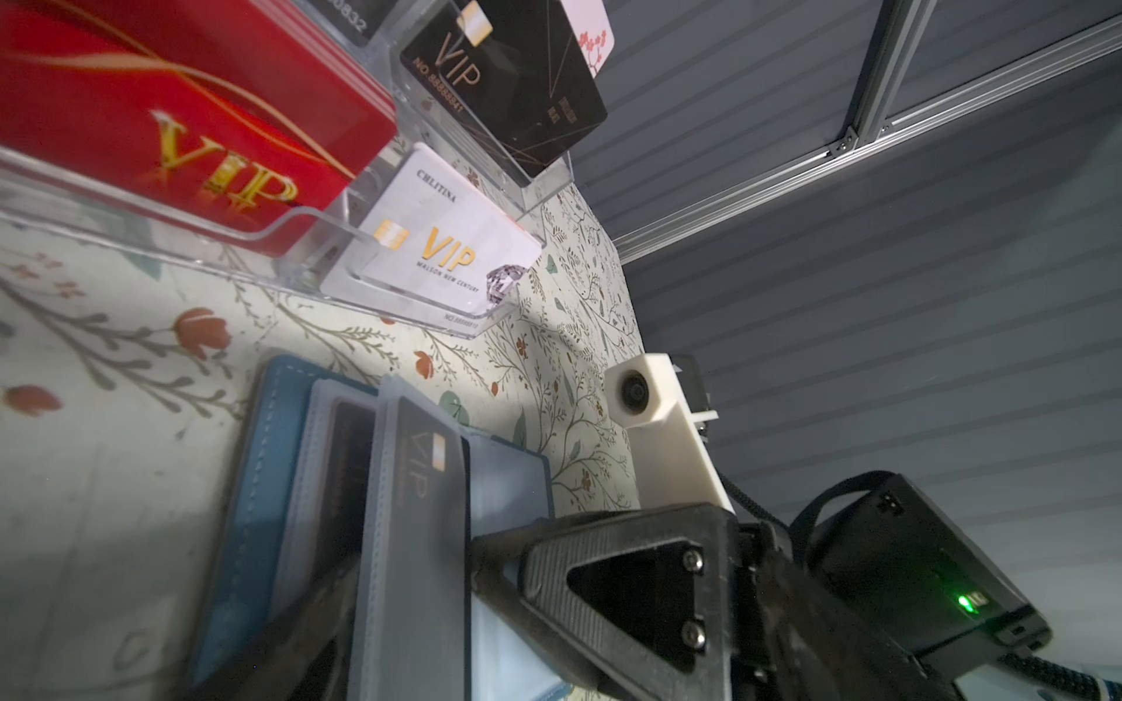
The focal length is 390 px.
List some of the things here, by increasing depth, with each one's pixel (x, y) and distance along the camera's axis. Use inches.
1. red VIP card: [238, 115], 3.3 in
2. blue card holder: [236, 608], 3.4 in
3. black VIP card: [425, 631], 4.2 in
4. black VIP card: [339, 533], 4.3 in
5. clear acrylic card stand: [293, 253], 4.6 in
6. white VIP card: [443, 242], 5.9 in
7. black VIP card: [530, 83], 6.2 in

